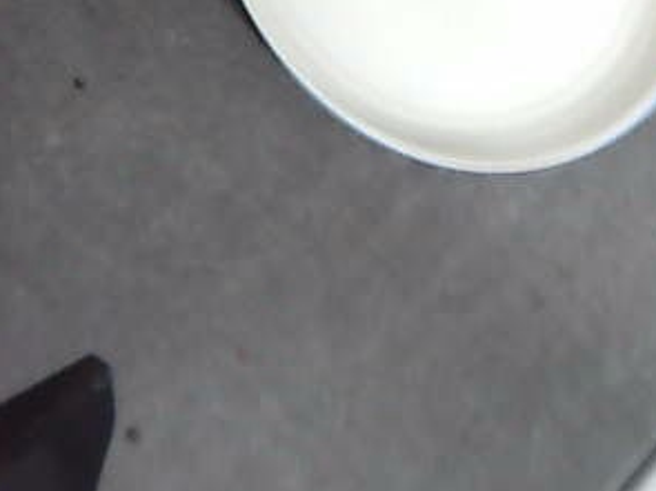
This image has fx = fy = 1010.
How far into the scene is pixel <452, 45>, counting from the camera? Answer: ~37.5 cm
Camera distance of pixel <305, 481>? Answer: ~38.1 cm
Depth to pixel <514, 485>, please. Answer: ~39.6 cm
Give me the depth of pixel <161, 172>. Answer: ~36.5 cm
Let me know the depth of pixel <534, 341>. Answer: ~39.6 cm
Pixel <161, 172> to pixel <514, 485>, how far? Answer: ~17.9 cm
